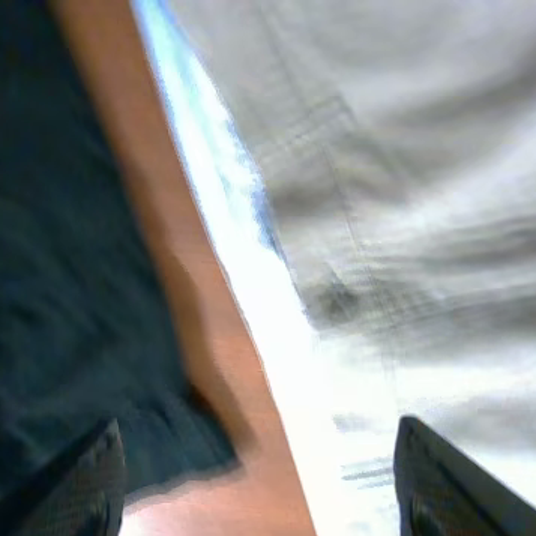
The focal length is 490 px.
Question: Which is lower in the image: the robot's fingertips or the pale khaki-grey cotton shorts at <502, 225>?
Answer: The robot's fingertips are lower in the image.

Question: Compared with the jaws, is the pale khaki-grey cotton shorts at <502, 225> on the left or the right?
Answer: Right!

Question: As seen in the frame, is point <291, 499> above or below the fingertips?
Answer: Point <291, 499> appears below the fingertips in the frame.

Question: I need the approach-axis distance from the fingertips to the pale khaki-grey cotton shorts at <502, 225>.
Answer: 0.16 m along the approach axis.

